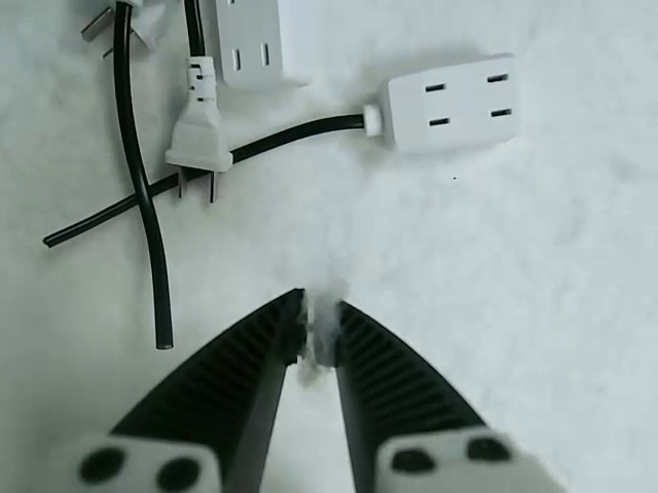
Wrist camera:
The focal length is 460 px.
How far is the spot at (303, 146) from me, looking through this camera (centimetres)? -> 18.4 cm.
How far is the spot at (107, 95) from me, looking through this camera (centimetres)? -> 18.3 cm.
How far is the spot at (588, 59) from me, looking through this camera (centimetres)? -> 18.0 cm.
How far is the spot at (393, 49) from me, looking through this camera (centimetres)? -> 18.0 cm.
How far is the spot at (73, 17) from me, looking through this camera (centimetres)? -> 18.0 cm.
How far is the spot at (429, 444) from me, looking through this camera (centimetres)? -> 7.9 cm.
